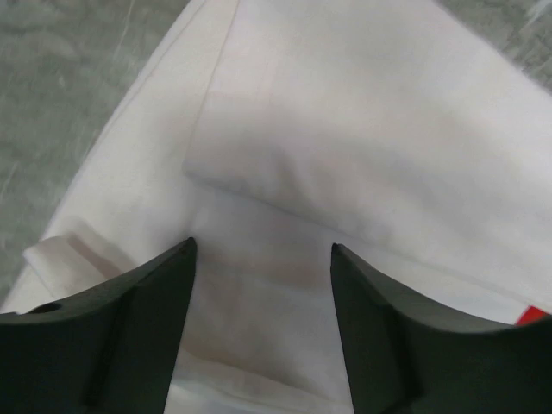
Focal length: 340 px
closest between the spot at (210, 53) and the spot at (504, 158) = The spot at (210, 53)
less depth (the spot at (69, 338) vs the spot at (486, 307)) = The spot at (69, 338)
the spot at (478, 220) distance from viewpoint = 16.7 centimetres
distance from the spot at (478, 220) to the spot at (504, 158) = 3.2 centimetres
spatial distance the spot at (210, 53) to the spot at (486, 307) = 18.6 centimetres
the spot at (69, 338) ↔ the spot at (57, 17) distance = 13.0 centimetres
